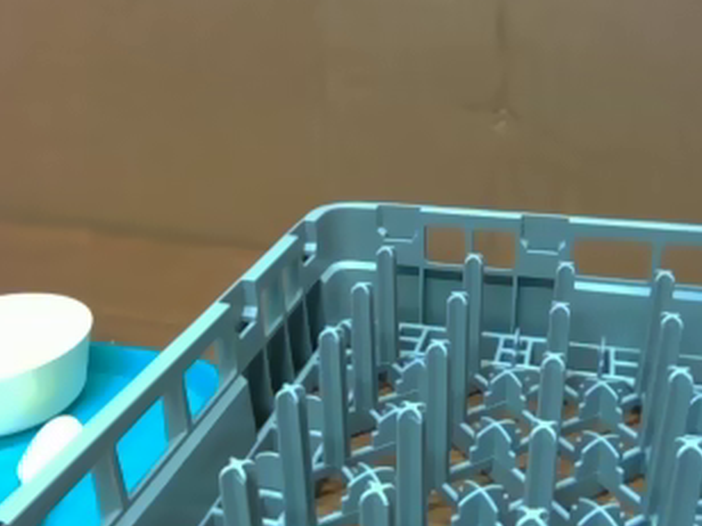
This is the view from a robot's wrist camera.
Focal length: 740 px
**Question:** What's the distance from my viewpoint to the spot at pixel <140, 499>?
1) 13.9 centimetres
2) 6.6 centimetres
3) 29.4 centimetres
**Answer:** 3) 29.4 centimetres

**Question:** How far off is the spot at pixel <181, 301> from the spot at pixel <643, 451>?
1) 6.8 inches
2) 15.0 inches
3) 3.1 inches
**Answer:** 2) 15.0 inches

